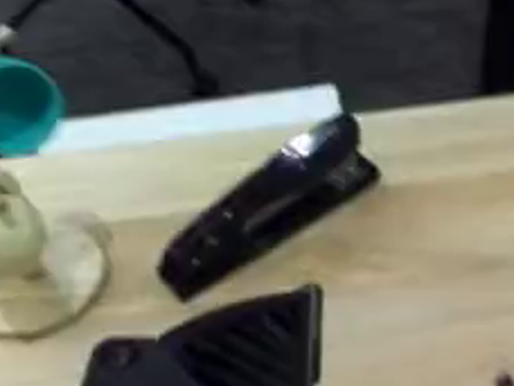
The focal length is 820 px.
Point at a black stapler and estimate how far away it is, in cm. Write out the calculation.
Pixel: (318, 172)
Opposite edges: (157, 271), (358, 145)
Span in the image = sqrt((358 - 157)^2 + (271 - 145)^2) = 237 px
Physical span: about 17.2 cm
Distance = focal length * physical span / span in the image = 820 * 17.2 / 237 = 59.5 cm
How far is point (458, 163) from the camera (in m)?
0.656
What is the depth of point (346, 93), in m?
2.133
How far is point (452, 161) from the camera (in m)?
0.659
